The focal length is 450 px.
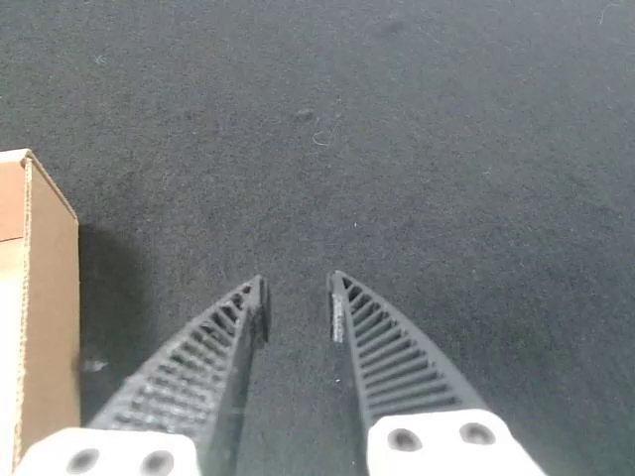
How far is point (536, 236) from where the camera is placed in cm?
22.9

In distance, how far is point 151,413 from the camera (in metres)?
0.084

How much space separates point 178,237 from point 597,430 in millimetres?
202

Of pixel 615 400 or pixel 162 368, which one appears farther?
pixel 615 400

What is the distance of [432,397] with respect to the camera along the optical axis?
0.291 feet

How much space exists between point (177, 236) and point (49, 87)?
146mm

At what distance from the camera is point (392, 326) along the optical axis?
0.113 meters

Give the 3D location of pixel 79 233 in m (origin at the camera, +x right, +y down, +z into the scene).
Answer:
(-0.115, 0.000, 0.224)

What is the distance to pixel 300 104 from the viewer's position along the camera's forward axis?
0.917 ft

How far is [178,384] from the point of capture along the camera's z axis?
0.298 feet

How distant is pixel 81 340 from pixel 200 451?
0.142 m

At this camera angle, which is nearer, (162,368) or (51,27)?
(162,368)

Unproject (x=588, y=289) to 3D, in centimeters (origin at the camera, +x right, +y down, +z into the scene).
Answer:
(13.2, 2.7, 21.4)

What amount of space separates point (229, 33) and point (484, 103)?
18.0cm

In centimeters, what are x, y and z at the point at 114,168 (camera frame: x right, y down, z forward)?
(-10.8, -3.6, 24.8)

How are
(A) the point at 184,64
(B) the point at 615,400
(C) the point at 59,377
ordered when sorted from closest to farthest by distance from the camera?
(C) the point at 59,377 < (B) the point at 615,400 < (A) the point at 184,64

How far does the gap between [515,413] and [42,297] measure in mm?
188

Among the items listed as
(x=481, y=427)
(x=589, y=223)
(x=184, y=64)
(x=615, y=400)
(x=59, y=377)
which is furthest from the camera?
(x=184, y=64)

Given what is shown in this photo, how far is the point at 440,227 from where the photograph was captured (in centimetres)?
23.1

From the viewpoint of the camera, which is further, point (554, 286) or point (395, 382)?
point (554, 286)

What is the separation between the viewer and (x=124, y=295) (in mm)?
207

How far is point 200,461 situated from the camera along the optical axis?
7.6 cm

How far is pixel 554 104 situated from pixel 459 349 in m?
0.180
